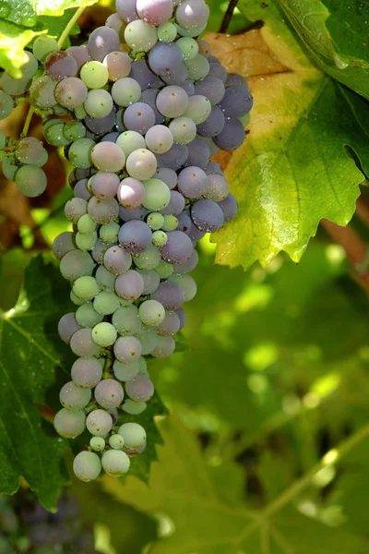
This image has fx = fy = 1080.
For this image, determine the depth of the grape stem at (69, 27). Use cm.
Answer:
47.0 centimeters
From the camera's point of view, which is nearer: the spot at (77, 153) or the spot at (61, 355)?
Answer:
The spot at (77, 153)
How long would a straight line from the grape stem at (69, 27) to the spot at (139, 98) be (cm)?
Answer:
4.6 centimeters
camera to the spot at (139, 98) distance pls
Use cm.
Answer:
46.1 centimeters
